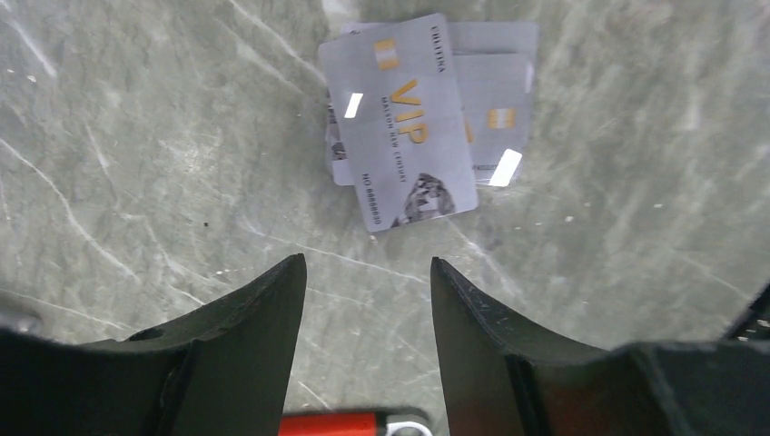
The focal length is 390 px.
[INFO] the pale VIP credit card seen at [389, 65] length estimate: 8.5 centimetres.
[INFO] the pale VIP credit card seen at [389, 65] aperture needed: 5.4 centimetres.
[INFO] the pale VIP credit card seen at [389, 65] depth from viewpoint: 16.5 centimetres.
